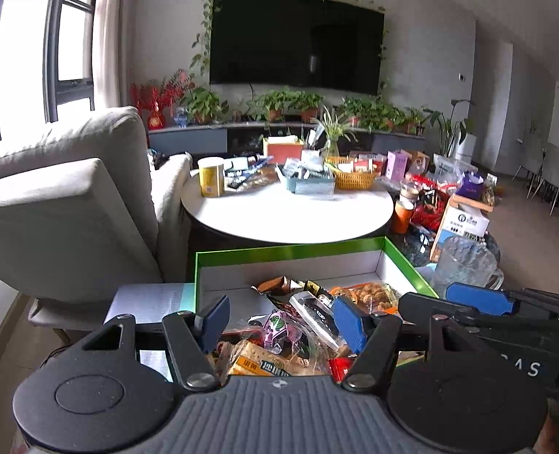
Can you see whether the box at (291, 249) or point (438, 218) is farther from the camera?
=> point (438, 218)
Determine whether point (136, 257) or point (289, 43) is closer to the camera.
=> point (136, 257)
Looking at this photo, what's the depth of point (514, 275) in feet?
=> 4.2
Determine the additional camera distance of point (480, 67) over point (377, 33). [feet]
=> 1.4
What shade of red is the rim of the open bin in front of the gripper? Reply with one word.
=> Green
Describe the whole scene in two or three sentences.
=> A black gripper is held over an open bin filled with packaged snacks in a living area. Behind it are a light-coloured armchair and a round white-topped table holding assorted items. Along the back wall, potted plants line a low cabinet beneath a large dark screen.
